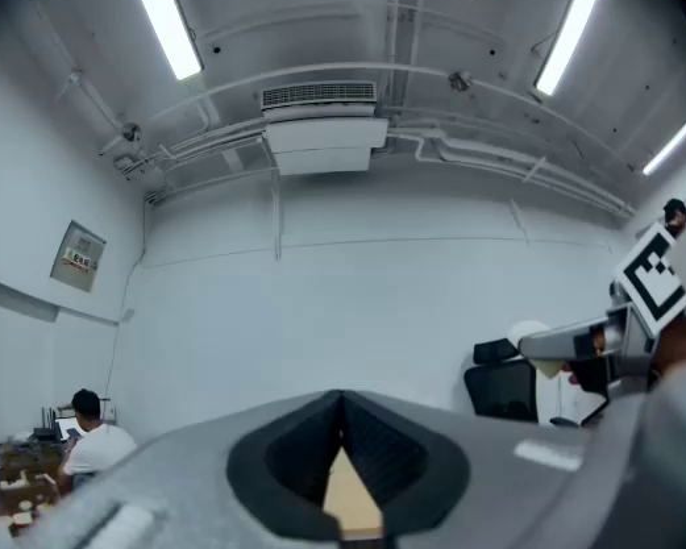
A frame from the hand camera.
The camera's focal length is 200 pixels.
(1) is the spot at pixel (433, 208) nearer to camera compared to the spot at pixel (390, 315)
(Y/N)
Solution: N
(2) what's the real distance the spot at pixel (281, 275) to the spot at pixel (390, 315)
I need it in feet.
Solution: 2.9
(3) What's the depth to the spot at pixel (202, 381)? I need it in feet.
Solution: 3.7
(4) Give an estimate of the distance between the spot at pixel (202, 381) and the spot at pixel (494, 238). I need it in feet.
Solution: 9.2
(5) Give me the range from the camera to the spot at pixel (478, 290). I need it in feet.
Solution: 4.9
